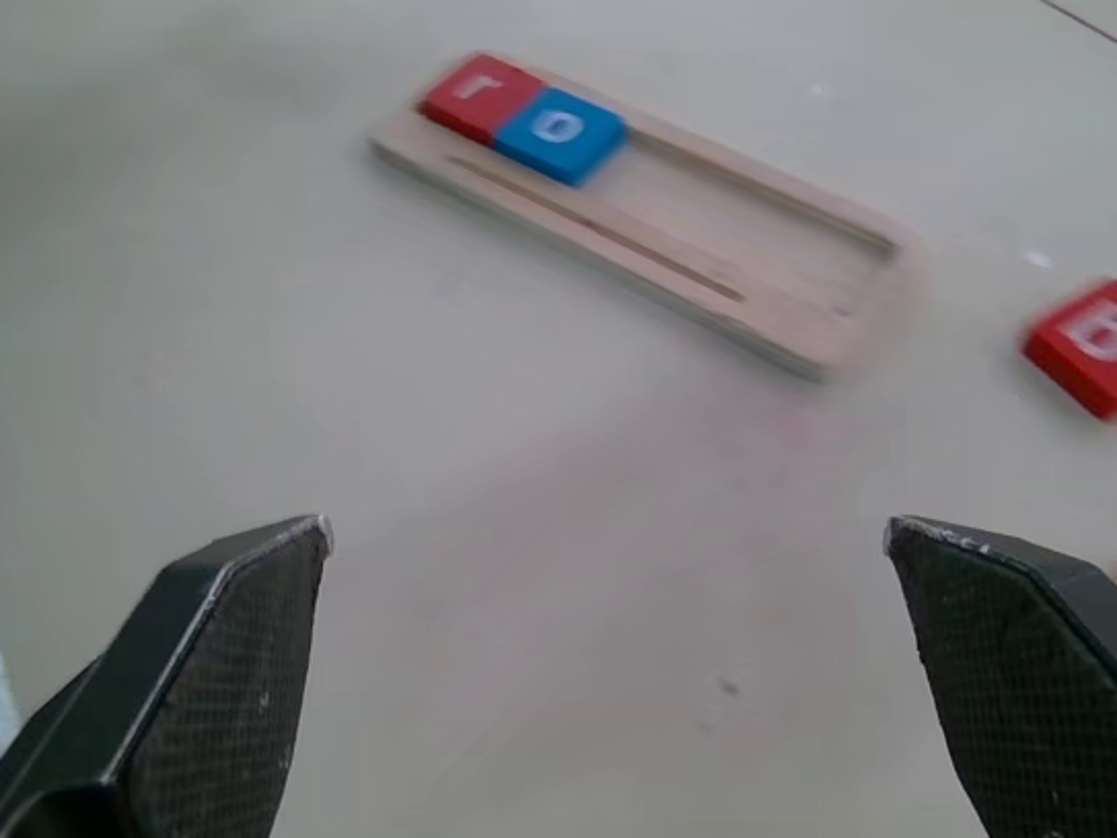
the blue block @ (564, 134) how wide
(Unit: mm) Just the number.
32
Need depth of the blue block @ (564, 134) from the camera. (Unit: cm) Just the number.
25.5
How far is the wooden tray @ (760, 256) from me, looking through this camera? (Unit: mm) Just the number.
234
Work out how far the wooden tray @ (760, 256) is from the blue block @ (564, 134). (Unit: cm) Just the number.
7.5
